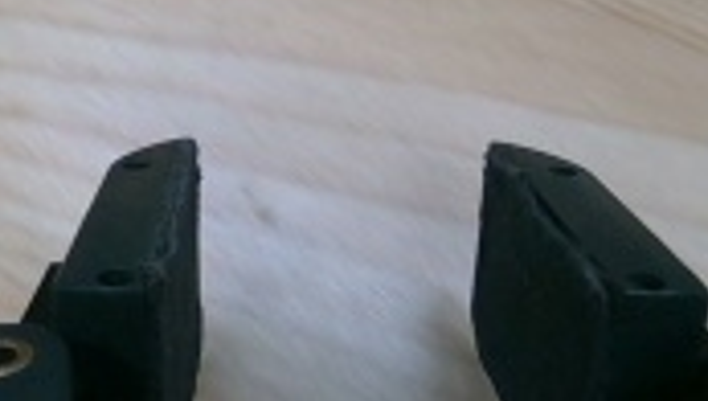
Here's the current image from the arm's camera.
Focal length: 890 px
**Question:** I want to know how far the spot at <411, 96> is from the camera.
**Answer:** Around 13.4 centimetres.

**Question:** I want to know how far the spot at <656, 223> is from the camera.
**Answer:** Around 12.6 centimetres.

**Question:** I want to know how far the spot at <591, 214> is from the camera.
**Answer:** Around 8.4 centimetres.

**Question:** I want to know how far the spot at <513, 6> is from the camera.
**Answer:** Around 14.4 centimetres.

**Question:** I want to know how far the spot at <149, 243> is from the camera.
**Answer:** Around 7.5 centimetres.

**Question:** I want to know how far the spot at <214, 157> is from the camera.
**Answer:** Around 12.7 centimetres.

